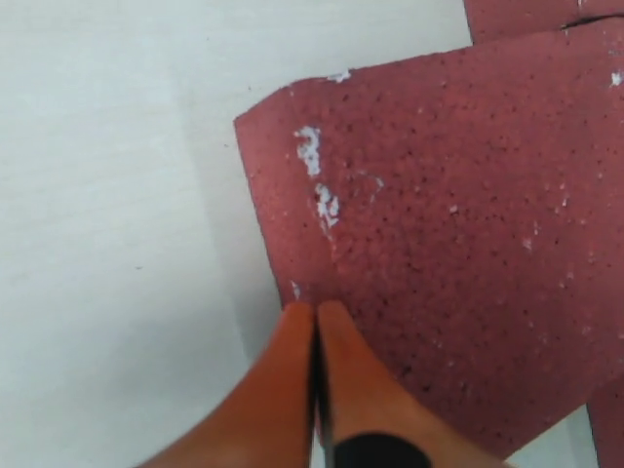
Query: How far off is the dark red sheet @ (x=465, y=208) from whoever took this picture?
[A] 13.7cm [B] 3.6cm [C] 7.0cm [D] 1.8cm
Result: [A] 13.7cm
